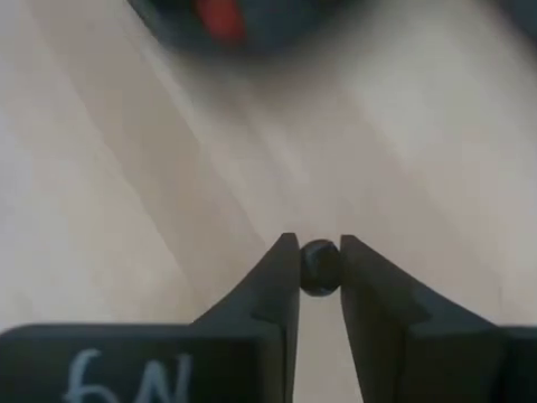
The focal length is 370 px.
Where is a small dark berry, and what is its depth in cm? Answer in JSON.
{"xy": [319, 266], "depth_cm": 9.7}
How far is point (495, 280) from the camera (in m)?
0.192
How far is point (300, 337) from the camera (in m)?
0.193
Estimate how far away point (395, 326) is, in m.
0.063
